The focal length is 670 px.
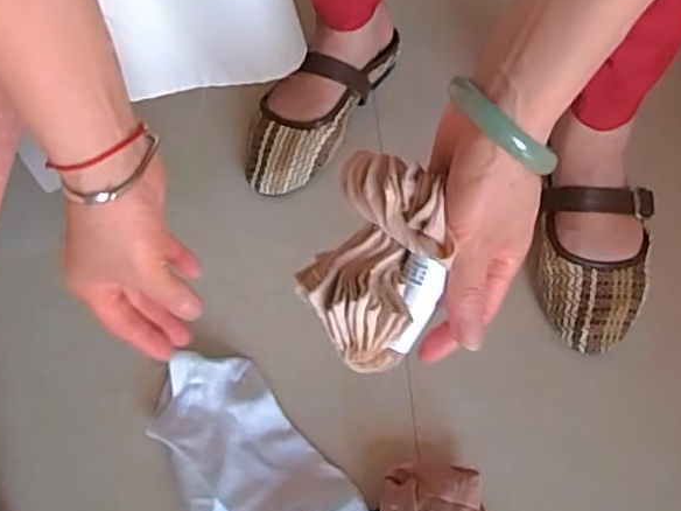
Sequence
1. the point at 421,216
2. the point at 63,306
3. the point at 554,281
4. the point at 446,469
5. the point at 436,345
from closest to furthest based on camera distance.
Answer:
the point at 421,216, the point at 436,345, the point at 446,469, the point at 554,281, the point at 63,306

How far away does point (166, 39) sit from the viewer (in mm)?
510

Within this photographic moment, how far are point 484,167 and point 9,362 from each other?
452mm

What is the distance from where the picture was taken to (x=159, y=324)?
46.2 cm

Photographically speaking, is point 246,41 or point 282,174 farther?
point 282,174

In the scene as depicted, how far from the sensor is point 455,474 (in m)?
0.479

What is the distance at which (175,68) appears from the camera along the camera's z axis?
1.781 ft

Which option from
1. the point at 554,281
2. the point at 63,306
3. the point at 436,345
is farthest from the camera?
the point at 63,306

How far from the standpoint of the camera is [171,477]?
0.523 metres

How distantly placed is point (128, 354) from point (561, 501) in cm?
36.9

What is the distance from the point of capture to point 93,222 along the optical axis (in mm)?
365

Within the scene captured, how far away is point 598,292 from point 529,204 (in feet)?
0.773

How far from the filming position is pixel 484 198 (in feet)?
1.060

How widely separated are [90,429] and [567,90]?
44.4 cm

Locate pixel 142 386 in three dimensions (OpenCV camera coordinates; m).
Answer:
(-0.160, 0.107, 0.563)

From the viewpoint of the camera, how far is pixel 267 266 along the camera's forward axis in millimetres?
620

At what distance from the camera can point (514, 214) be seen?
331 millimetres

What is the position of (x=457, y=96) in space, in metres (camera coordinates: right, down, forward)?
(0.057, -0.077, 0.322)

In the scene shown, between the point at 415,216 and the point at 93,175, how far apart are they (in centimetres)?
16.1

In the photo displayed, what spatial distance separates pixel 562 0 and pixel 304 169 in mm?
391

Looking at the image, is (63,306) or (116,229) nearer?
(116,229)

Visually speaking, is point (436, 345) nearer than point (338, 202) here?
Yes

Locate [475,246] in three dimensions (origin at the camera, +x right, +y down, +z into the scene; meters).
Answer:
(0.068, -0.004, 0.337)
